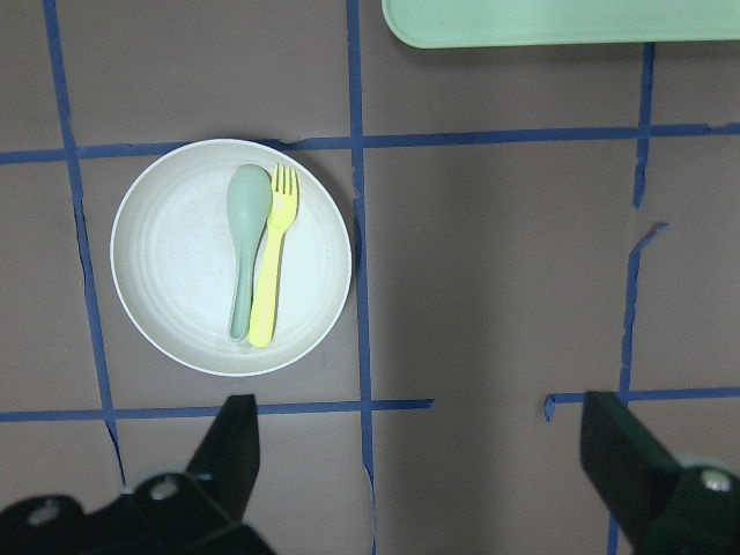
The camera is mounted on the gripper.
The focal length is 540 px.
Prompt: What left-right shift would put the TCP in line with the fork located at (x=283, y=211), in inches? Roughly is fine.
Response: 4 to the left

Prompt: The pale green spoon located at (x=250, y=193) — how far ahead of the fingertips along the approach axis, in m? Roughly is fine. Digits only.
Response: 0.30

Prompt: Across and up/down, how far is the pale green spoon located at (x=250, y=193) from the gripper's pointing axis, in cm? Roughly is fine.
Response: 12 to the left, 5 up

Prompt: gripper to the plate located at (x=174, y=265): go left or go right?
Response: left

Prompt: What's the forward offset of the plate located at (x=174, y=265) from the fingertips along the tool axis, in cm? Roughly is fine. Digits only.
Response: 31

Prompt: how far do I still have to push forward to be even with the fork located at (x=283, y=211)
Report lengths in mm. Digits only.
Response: 297

